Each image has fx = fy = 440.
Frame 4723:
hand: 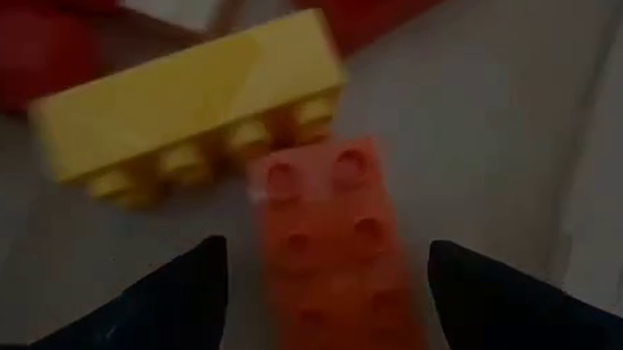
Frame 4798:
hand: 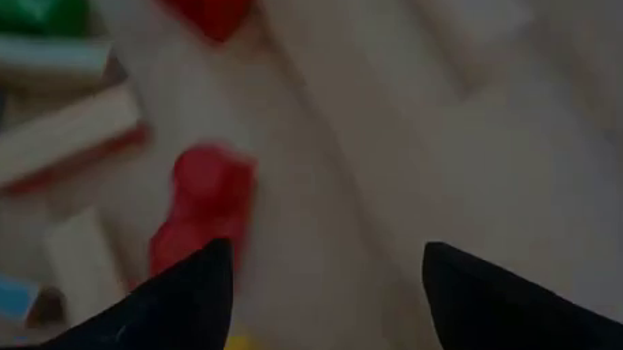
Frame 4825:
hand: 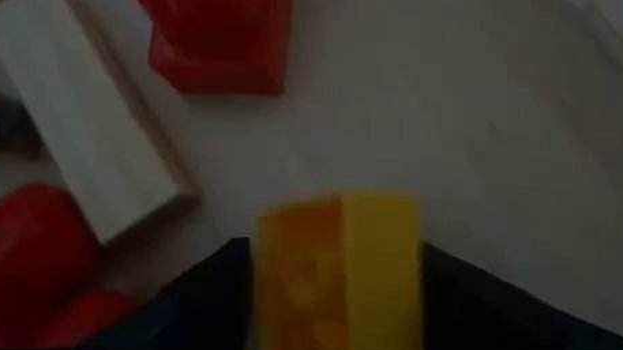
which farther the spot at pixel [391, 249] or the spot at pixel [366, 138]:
the spot at pixel [366, 138]
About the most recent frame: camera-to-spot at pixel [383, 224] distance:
9.0 centimeters
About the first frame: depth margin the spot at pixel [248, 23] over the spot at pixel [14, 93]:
2.6 centimeters
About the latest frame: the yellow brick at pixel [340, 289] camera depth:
8.6 centimeters
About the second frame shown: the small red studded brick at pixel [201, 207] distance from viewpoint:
18.2 centimeters
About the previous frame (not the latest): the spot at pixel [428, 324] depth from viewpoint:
19.5 centimeters
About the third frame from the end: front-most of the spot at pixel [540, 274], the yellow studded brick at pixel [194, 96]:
the yellow studded brick at pixel [194, 96]
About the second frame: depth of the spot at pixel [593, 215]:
21.3 centimeters
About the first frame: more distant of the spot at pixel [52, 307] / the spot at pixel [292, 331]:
the spot at pixel [52, 307]
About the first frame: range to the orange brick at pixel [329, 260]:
9.5 centimeters
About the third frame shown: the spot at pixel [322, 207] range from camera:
9.0 centimeters
